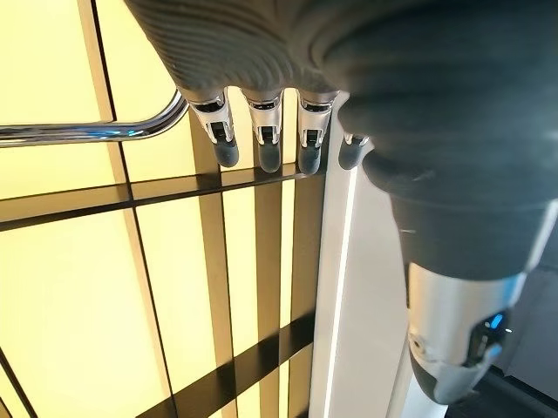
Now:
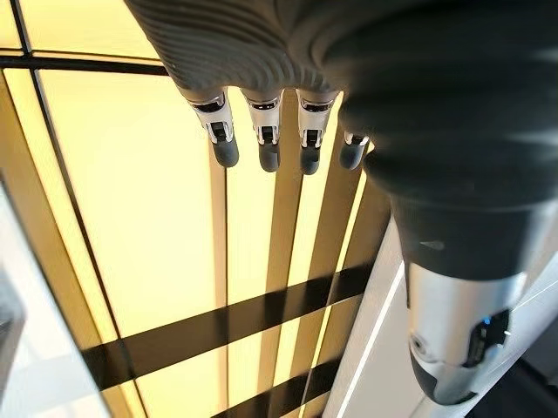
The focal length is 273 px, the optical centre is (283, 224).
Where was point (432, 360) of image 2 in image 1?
on the gripper
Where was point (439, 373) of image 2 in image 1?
on the gripper
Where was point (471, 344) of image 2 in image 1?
on the gripper
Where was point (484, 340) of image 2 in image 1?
on the gripper
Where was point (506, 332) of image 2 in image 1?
on the gripper
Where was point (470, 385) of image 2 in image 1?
on the gripper
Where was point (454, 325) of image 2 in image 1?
on the gripper
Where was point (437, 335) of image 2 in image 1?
on the gripper
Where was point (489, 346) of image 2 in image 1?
on the gripper
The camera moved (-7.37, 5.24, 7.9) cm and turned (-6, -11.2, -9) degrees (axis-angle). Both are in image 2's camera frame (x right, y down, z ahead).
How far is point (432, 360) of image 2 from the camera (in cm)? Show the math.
Match in image 1: it moves with the camera, so can't triangulate
Depth by eye ≈ 7.7 cm
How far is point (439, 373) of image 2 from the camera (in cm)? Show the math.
Match in image 1: it moves with the camera, so can't triangulate
Depth by eye ≈ 7.7 cm
